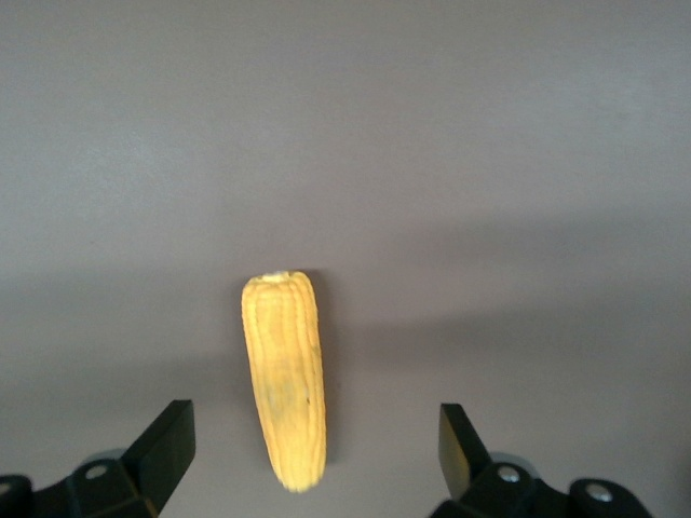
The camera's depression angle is 80°.
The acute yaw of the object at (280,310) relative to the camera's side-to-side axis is 85°.
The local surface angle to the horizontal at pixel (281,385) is 6°.
